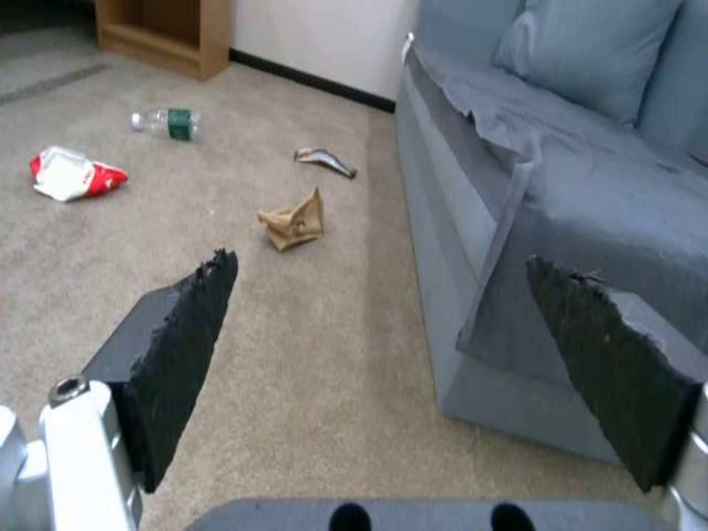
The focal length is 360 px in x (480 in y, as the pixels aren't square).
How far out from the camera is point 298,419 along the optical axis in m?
0.502

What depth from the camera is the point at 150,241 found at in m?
0.687

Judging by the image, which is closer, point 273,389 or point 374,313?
point 273,389

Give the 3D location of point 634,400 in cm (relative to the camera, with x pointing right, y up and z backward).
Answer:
(6.6, -2.4, -8.4)

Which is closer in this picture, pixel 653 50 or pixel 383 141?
pixel 653 50

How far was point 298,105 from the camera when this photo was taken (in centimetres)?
155.0

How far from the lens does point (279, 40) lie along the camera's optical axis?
5.720 ft

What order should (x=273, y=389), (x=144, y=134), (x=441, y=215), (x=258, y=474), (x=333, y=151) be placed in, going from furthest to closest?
1. (x=333, y=151)
2. (x=144, y=134)
3. (x=441, y=215)
4. (x=273, y=389)
5. (x=258, y=474)

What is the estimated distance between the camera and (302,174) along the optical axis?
1.075 metres

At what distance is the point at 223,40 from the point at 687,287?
1.736m

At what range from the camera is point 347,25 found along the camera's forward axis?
1.708 m

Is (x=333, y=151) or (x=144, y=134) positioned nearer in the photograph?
(x=144, y=134)

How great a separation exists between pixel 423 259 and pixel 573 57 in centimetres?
84.2

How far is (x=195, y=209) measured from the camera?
2.630 feet

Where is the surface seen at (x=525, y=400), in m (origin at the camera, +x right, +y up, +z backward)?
(0.252, -0.149, -0.530)

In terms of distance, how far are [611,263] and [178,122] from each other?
1027 millimetres

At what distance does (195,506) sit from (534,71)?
1.429 metres

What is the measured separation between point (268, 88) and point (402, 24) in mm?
672

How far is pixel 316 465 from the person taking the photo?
18.13 inches

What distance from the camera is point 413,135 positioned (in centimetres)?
111.1

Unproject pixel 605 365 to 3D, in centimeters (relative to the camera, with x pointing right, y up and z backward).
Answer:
(6.5, -1.9, -9.3)

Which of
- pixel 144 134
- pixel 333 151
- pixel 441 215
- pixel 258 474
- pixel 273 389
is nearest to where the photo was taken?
pixel 258 474

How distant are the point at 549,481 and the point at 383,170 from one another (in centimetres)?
90.1
